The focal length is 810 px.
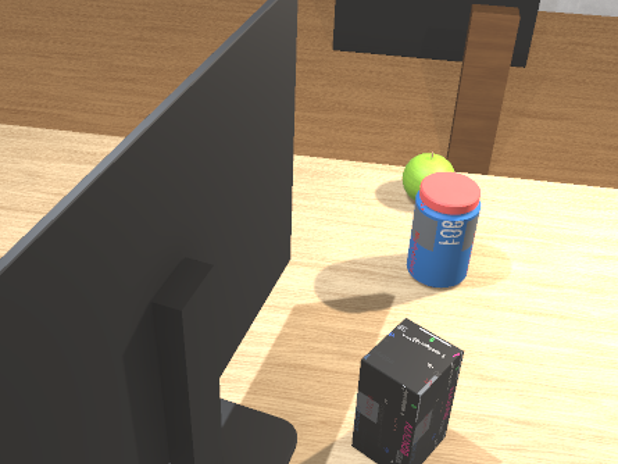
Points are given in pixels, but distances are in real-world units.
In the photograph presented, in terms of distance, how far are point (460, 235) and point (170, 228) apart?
0.472m

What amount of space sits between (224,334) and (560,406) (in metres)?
0.385

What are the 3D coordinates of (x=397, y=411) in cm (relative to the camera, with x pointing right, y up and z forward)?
(8.3, -16.8, 76.6)

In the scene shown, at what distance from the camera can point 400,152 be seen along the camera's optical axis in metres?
2.953

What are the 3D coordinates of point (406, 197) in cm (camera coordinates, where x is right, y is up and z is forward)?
(14.2, 5.0, 118.8)

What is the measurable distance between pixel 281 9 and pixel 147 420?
0.369 m

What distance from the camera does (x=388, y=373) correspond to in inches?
29.60

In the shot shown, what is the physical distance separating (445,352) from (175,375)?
267 mm

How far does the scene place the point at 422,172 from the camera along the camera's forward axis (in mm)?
1134

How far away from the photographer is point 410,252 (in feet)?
3.401

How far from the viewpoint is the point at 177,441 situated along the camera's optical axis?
0.702 m

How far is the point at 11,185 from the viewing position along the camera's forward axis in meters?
1.179

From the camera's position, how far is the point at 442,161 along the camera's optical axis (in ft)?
3.755

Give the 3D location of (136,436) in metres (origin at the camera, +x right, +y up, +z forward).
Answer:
(-0.136, -0.162, 0.644)

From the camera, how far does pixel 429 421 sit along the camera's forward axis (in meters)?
0.788

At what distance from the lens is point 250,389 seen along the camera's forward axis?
900 mm
